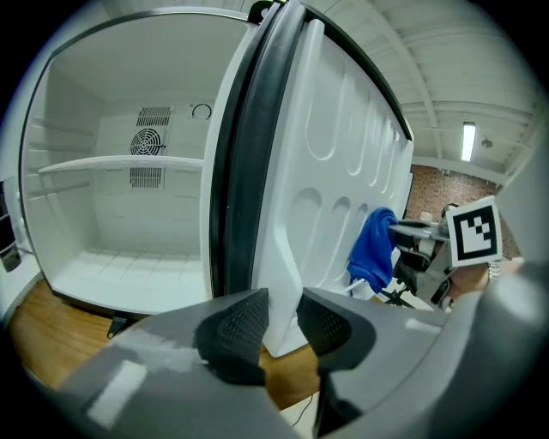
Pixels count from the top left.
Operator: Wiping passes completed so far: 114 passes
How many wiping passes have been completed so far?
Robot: 114 passes
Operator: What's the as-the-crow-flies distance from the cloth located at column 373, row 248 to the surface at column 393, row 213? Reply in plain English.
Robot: Between the cloth located at column 373, row 248 and the surface at column 393, row 213, the distance is 73 mm.
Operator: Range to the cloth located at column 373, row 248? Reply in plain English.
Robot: The estimated depth of the cloth located at column 373, row 248 from the camera is 175 mm.
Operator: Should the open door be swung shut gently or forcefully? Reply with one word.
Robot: Gently
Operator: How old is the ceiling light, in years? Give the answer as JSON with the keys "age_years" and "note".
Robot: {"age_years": null, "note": "The age of the light can't be told from the photo."}
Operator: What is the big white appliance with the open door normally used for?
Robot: Keeping food cold
